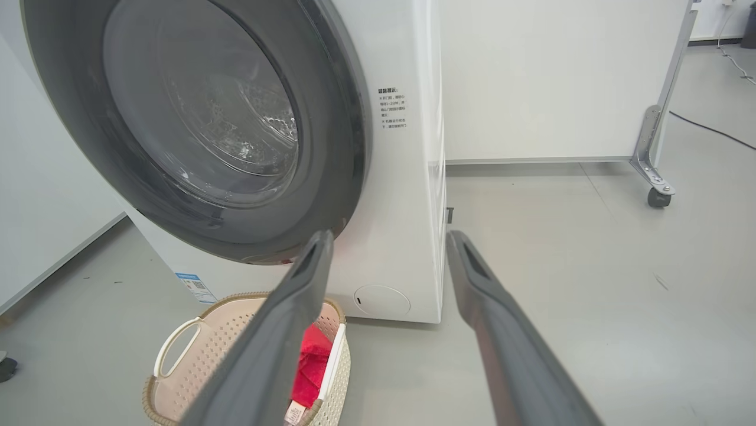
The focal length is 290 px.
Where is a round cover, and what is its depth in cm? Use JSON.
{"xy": [381, 300], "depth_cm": 55.2}
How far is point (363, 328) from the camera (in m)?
0.618
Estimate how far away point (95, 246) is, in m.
1.102
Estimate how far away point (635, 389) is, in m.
0.442
